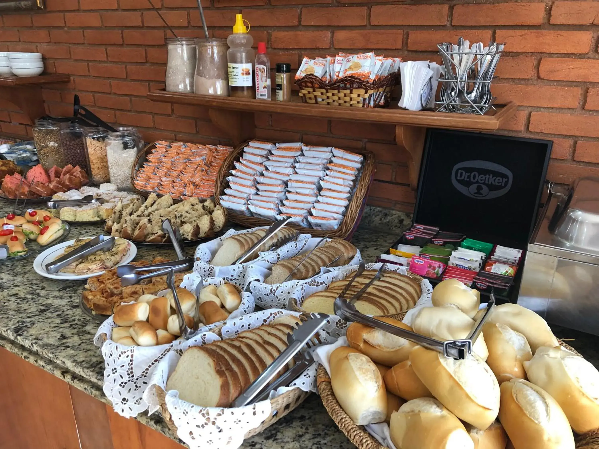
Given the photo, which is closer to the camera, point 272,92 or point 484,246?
point 484,246

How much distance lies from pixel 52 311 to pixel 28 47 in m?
1.97

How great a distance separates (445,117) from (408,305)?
17.5 inches

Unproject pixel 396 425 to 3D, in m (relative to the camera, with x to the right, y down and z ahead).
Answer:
(0.13, 0.28, 0.62)

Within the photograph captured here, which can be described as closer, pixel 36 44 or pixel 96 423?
pixel 96 423

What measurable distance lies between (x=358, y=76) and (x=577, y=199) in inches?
23.5

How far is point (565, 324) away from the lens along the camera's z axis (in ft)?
3.05

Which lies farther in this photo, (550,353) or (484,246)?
(484,246)

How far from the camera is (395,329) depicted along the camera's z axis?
698 millimetres

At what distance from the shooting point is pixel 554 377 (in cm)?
63

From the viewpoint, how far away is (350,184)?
143 cm

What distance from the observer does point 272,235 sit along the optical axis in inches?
50.4

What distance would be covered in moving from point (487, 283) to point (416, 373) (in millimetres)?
524

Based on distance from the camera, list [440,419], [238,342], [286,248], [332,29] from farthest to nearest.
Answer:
[332,29], [286,248], [238,342], [440,419]

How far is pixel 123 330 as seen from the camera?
0.90 meters

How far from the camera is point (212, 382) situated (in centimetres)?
72

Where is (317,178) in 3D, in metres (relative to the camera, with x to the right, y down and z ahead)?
(0.06, -0.15, 1.47)

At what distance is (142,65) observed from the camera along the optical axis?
201cm

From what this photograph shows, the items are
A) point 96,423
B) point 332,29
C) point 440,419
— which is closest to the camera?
point 440,419

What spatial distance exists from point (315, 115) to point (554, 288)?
0.71 meters

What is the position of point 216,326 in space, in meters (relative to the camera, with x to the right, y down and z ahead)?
(-0.16, 0.20, 0.89)

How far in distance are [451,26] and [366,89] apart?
358 mm

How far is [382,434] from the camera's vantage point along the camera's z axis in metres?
0.65
